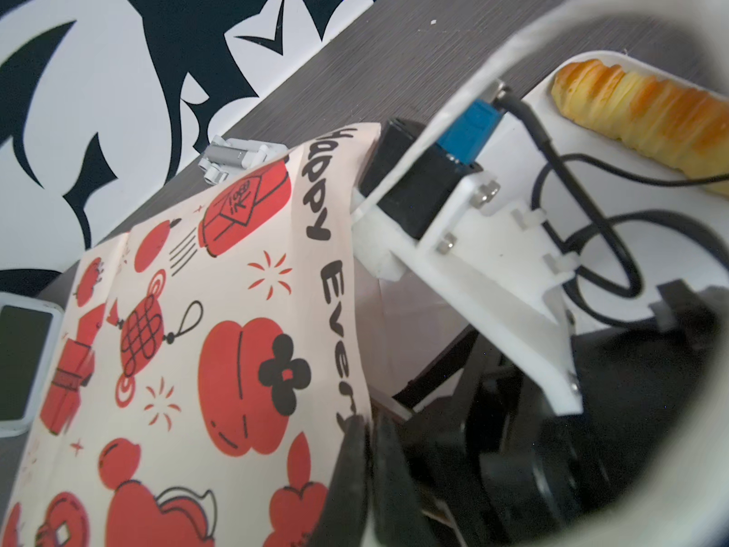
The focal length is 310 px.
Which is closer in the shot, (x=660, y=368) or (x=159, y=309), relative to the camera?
(x=660, y=368)

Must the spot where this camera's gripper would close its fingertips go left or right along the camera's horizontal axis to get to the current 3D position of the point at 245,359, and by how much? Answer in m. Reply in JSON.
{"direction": "left", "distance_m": 0.044}

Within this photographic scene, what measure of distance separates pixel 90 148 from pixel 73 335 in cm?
30.1

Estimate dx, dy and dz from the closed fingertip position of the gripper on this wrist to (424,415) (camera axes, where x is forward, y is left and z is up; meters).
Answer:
(0.007, -0.020, 0.003)

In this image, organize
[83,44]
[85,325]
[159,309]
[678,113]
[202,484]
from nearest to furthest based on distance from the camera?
[202,484] < [159,309] < [85,325] < [678,113] < [83,44]

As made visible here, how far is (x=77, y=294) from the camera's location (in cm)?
20.9

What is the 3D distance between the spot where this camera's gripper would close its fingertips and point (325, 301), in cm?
4.1

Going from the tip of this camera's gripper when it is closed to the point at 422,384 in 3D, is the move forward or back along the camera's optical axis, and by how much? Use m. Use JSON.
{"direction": "forward", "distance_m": 0.068}

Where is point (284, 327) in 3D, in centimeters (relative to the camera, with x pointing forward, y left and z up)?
(10.7, 2.7, -1.7)

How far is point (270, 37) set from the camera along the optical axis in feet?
1.331

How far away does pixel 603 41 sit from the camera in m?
0.289

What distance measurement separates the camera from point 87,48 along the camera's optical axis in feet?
1.050

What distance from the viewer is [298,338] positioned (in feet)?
0.337

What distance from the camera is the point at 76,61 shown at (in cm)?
32.2

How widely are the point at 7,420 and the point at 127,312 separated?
0.998 feet

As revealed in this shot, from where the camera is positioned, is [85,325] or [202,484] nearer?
[202,484]

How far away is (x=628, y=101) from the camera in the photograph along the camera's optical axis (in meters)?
0.233

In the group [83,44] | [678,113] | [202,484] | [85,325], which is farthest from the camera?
[83,44]

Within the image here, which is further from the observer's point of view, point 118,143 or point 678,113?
point 118,143

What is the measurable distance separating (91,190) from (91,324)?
321 millimetres

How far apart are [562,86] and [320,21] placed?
0.343 metres

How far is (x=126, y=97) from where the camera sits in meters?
0.365

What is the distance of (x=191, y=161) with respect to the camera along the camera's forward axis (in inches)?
17.87

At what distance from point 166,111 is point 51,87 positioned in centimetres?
10.6

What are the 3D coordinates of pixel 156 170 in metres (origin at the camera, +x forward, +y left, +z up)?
(0.436, 0.298, 0.139)

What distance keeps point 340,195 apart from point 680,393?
10.5 centimetres

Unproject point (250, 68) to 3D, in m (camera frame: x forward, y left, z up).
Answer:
(0.417, 0.158, 0.269)
